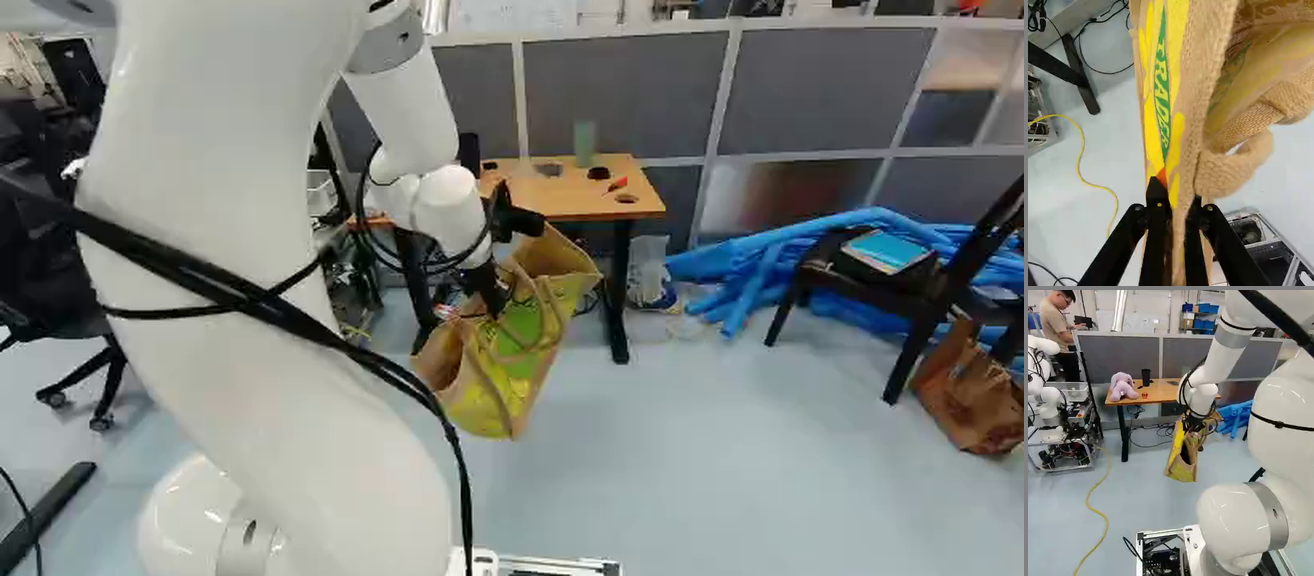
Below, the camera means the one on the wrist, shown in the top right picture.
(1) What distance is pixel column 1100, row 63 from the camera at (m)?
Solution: ~0.975 m.
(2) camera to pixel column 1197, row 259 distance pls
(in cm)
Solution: ~8.4 cm.
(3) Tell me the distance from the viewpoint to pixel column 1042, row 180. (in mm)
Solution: ~1032 mm.
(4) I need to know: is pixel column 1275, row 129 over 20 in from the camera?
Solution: Yes.
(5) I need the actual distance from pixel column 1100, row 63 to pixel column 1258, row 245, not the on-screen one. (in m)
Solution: ~1.304 m.
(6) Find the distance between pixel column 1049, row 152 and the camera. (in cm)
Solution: ~102.3 cm.
